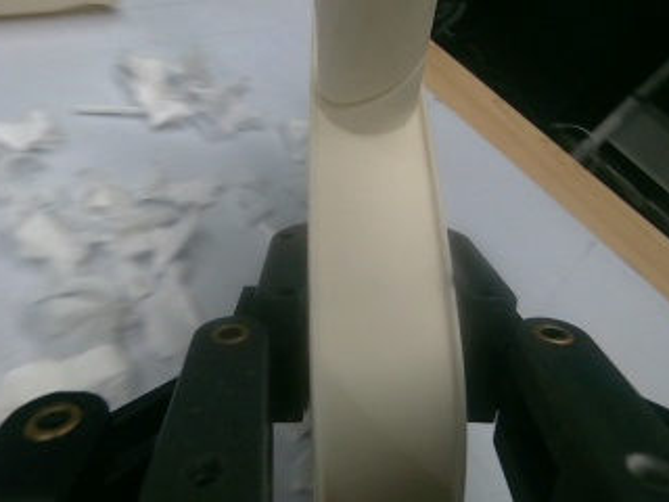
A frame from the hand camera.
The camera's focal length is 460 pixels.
If I'm looking through this camera, how far away is point [473, 26]?
[a] 163.9 centimeters [b] 309.9 centimeters
[a] 163.9 centimeters
Estimate depth: point [575, 141].
[a] 37.0 centimeters [b] 145.6 centimeters [c] 73.4 centimeters
[b] 145.6 centimeters
Camera distance of point [235, 134]?
[a] 37.2 centimeters [b] 19.9 centimeters
[b] 19.9 centimeters
Please determine how far apart point [274, 193] and point [575, 141] are.
[a] 153.4 centimeters [b] 332.8 centimeters [c] 70.7 centimeters
[a] 153.4 centimeters
Taking depth into account, what's the distance between point [473, 26] and point [235, 134]?
[a] 528.3 centimeters [b] 171.7 centimeters [c] 97.9 centimeters [d] 301.2 centimeters
[b] 171.7 centimeters
For the log: distance between point [467, 214] and point [408, 216]?
[a] 25.9 centimeters [b] 46.5 centimeters [c] 14.4 centimeters
[c] 14.4 centimeters
For this image, is point [408, 216] less than 20 centimeters away from the camera?
[a] No [b] Yes
[b] Yes
In this picture, how far from the camera is point [467, 214]?
[a] 32.1 centimeters [b] 22.1 centimeters [c] 15.3 centimeters
[b] 22.1 centimeters
